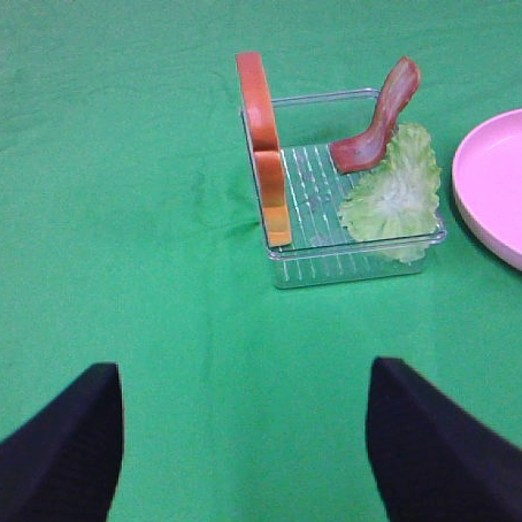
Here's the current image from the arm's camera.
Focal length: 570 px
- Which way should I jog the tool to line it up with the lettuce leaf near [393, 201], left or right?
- In this image, the lettuce leaf near [393, 201] sits on the gripper's right.
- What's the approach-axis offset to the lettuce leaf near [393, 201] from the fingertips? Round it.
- Along where the gripper points, the separation between its tips and the lettuce leaf near [393, 201] is 36 cm.
